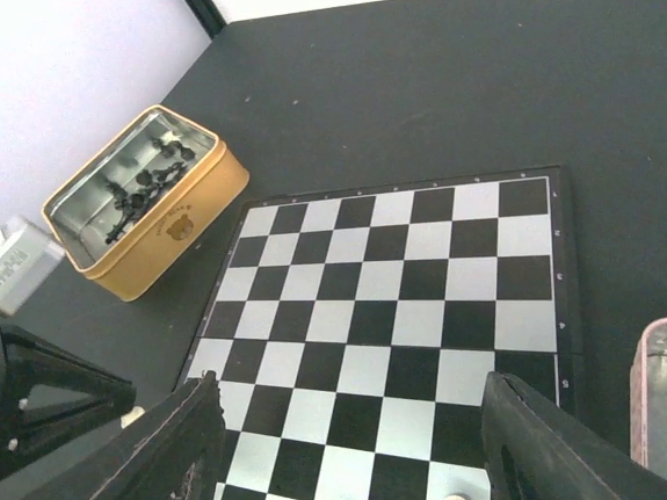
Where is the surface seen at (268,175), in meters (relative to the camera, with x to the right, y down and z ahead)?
(-0.067, -0.077, 0.468)

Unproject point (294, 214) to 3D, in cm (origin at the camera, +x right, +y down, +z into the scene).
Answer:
(-3.4, -3.1, 39.4)

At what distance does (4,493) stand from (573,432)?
469 mm

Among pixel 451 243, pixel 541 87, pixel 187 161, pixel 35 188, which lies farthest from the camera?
pixel 35 188

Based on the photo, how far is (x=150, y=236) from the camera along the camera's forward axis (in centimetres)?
42.6

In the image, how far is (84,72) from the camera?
658 millimetres

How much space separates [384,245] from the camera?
1.099ft

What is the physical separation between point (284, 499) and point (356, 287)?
140mm

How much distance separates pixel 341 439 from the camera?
0.880 ft

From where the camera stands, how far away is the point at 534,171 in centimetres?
31.8

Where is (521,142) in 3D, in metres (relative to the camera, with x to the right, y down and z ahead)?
(0.149, -0.086, 0.356)

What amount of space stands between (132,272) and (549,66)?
42.2 centimetres

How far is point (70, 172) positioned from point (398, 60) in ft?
1.66

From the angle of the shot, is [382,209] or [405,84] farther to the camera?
[405,84]

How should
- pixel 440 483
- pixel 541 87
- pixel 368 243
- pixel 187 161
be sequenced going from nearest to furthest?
pixel 440 483
pixel 368 243
pixel 541 87
pixel 187 161

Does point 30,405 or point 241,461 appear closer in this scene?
point 241,461

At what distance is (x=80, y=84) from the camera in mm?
657

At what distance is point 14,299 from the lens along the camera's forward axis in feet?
0.69

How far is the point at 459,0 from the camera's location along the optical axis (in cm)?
51.0

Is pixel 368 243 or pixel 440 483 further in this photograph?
pixel 368 243

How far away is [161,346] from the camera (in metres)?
0.40

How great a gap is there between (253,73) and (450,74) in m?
0.29

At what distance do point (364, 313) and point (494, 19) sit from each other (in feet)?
1.16
